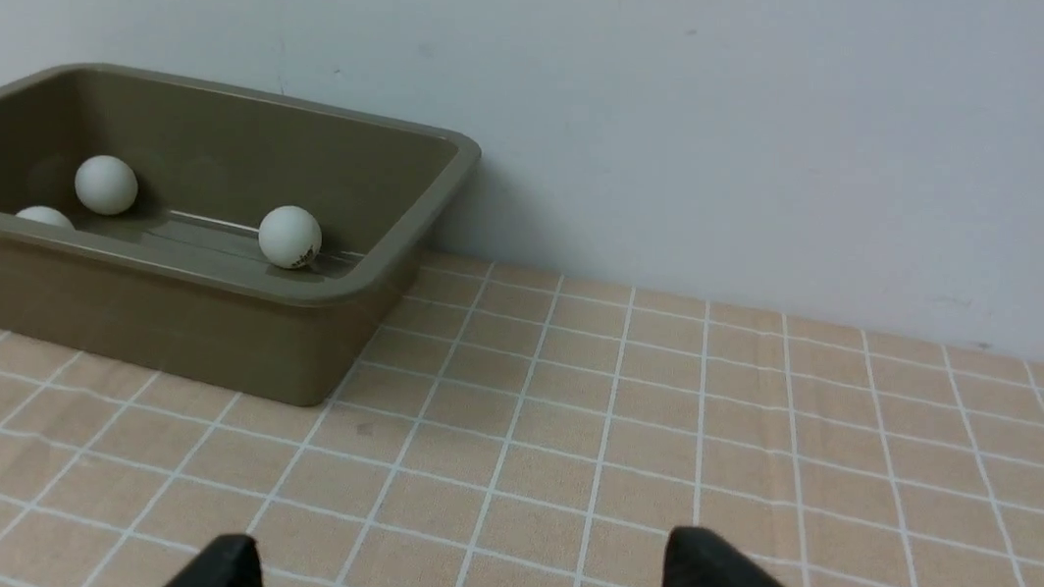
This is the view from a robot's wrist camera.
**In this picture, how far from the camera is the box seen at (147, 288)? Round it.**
17 inches

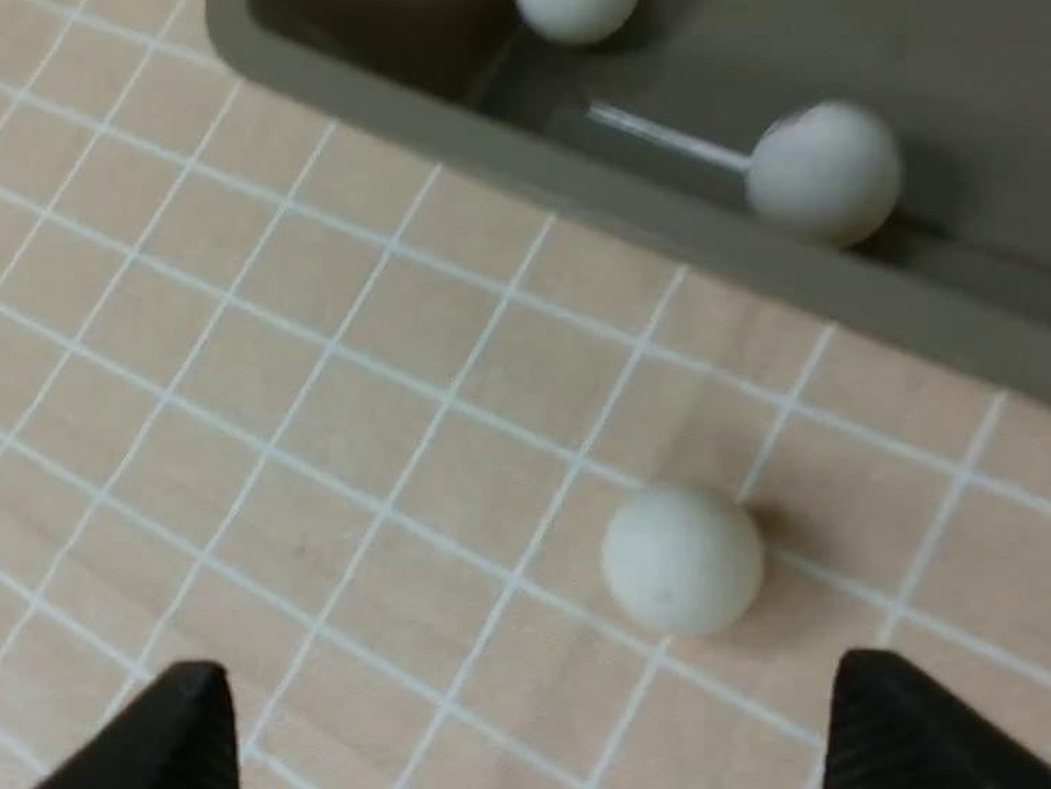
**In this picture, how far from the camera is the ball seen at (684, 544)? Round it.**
12 inches

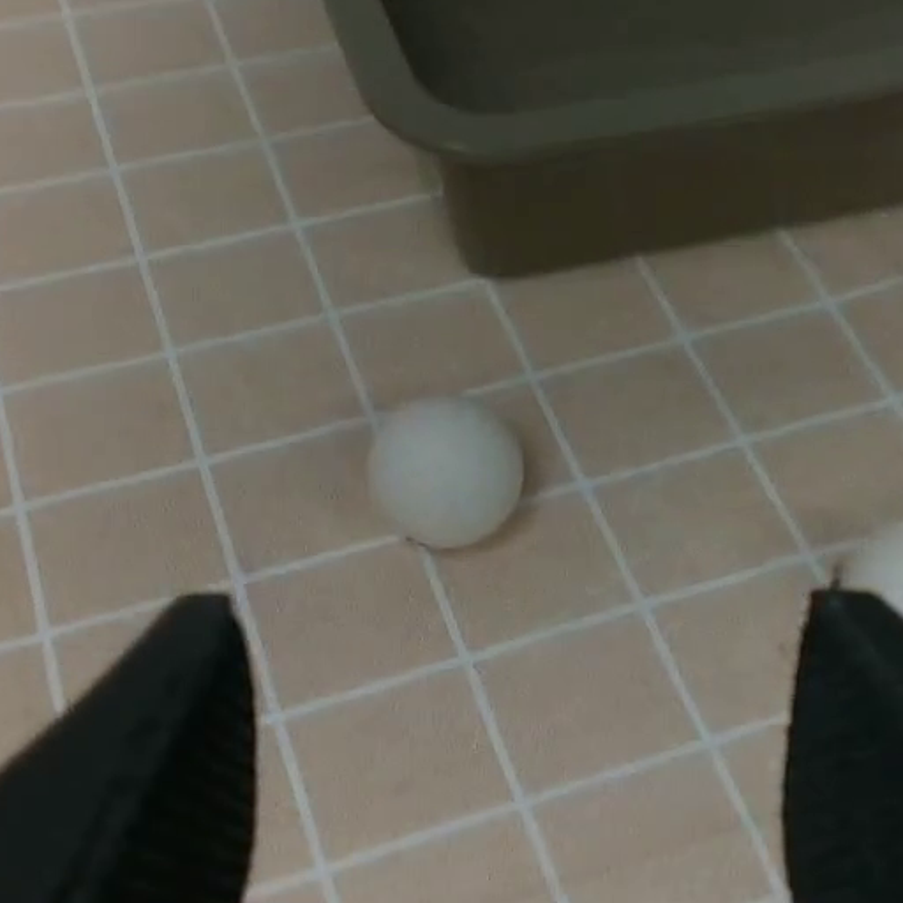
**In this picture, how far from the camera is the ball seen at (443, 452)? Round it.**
15 inches

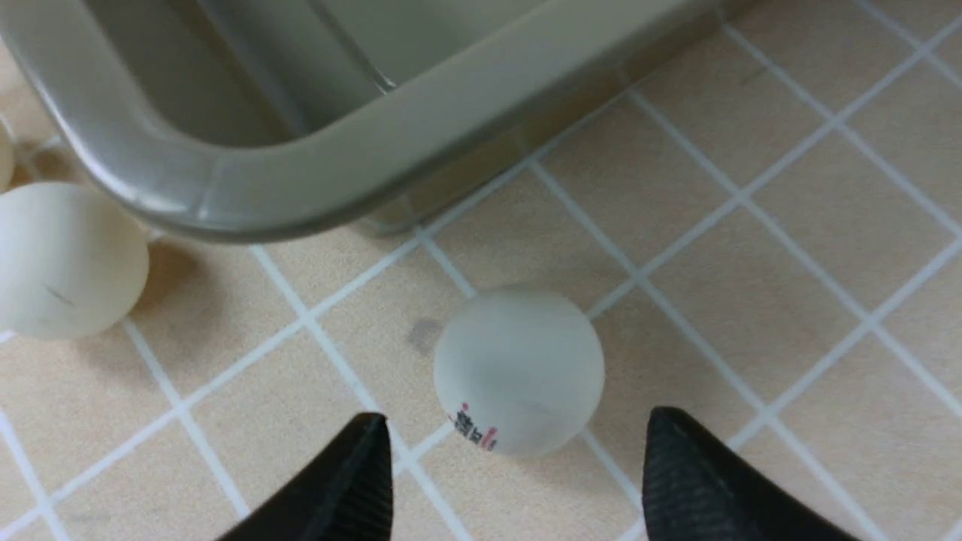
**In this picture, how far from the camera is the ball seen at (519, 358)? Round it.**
6 inches

